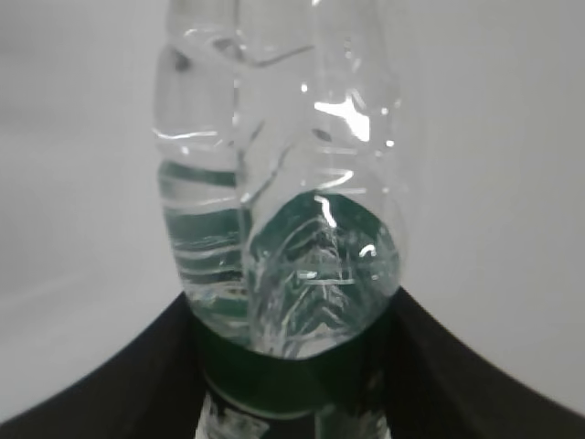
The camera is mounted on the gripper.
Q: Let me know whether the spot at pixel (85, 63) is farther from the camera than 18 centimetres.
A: yes
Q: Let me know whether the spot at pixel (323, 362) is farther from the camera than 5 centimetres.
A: yes
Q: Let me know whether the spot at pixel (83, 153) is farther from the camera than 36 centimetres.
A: no
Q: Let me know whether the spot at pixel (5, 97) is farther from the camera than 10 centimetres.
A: yes
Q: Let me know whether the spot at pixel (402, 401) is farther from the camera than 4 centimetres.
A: yes
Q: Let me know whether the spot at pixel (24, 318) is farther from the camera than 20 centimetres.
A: yes
